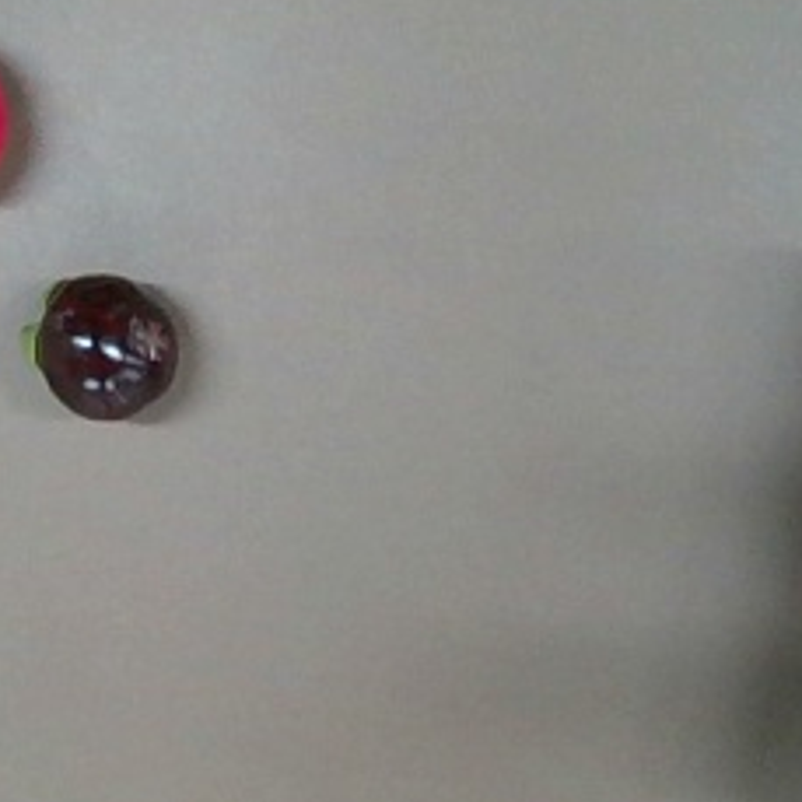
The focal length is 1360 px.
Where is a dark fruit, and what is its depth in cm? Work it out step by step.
Location: (106, 341)
Edge pixels: (62, 280), (146, 406)
Span in pixels = sqrt((146 - 62)**2 + (406 - 280)**2) = 151 px
True span ~ 6.3 cm
Distance = focal length * true span / span in pixels = 1360 * 6.3 / 151 = 56.7 cm
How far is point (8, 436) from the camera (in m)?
0.615
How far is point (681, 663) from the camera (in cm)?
61.3
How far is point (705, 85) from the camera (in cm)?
57.5
